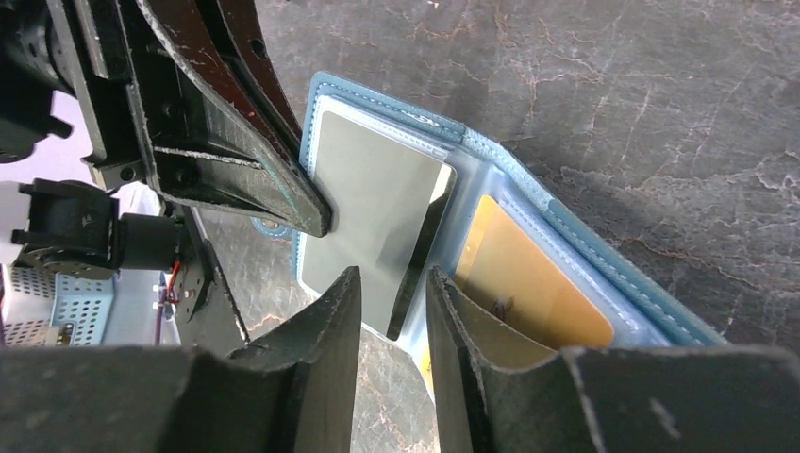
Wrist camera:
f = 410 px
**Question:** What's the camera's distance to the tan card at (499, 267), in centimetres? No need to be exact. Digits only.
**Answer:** 12

